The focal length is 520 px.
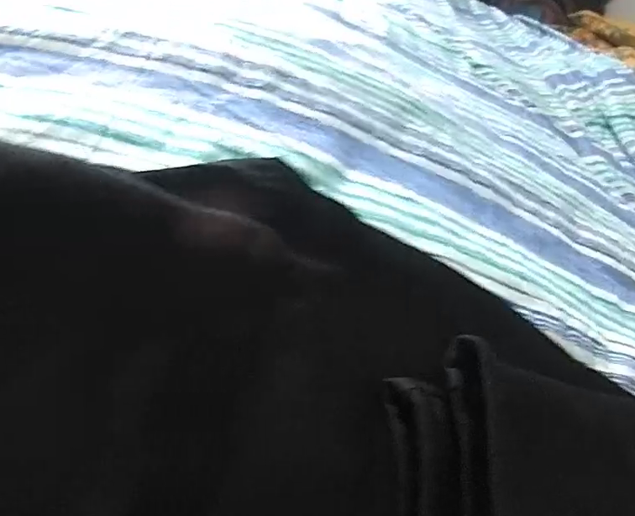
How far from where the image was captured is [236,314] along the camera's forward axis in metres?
0.197

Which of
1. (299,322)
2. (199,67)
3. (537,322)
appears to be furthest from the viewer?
(199,67)

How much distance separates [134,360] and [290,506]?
73 mm

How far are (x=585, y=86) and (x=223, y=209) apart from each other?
41.31 inches

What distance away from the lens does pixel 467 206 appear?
1.304 feet

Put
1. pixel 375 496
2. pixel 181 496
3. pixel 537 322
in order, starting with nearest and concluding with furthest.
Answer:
pixel 181 496, pixel 375 496, pixel 537 322

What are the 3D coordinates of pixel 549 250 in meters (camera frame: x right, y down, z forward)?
(0.202, -0.015, 0.420)

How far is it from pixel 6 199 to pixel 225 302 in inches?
3.91

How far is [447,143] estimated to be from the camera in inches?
18.65

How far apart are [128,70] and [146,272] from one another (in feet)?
0.732

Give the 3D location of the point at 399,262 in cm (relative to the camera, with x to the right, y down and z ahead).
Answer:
(4.1, 0.1, 26.0)

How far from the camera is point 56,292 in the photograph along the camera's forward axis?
0.168m

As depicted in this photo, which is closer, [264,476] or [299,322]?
[264,476]

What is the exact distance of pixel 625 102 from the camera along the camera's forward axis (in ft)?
2.987

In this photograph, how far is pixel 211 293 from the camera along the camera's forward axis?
19.8 cm

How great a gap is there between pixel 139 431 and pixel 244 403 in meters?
0.039

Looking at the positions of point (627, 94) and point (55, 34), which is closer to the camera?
point (55, 34)

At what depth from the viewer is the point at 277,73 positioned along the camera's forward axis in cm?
42.4

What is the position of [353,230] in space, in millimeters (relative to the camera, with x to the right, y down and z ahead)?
(18, -14, 259)

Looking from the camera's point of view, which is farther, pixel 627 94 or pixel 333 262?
pixel 627 94

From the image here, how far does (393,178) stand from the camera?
373 millimetres

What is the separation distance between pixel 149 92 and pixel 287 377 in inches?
9.34

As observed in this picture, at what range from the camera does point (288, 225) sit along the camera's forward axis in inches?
9.51
